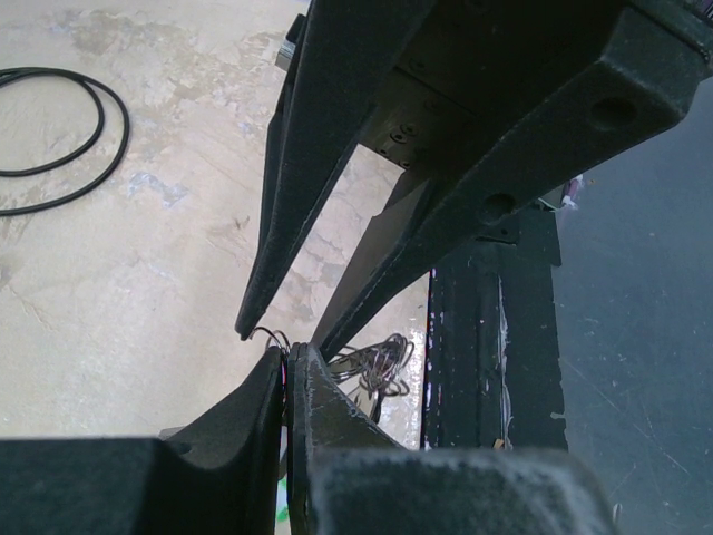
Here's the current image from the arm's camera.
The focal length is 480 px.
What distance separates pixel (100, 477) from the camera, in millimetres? 30 millimetres
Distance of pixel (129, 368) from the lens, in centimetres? 34.7 centimetres
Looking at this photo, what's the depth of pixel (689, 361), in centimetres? 44.0 centimetres
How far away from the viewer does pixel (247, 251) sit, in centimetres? 41.9 centimetres
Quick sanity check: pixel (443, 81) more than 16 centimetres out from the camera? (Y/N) N
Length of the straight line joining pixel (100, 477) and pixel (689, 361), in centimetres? 51.8 centimetres
